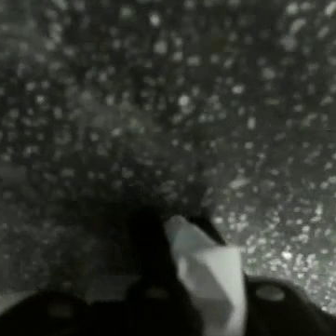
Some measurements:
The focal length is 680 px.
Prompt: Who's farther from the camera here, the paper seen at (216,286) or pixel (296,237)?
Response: It would be pixel (296,237).

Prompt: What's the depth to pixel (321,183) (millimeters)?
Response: That's 163 mm.

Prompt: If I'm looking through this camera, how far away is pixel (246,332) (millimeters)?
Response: I'd estimate 130 mm.

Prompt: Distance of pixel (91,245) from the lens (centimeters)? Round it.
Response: It's roughly 18 cm from the lens.

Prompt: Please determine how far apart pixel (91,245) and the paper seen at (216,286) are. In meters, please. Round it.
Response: Close to 0.05 m.

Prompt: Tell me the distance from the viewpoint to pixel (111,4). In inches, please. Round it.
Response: Approximately 5 in.

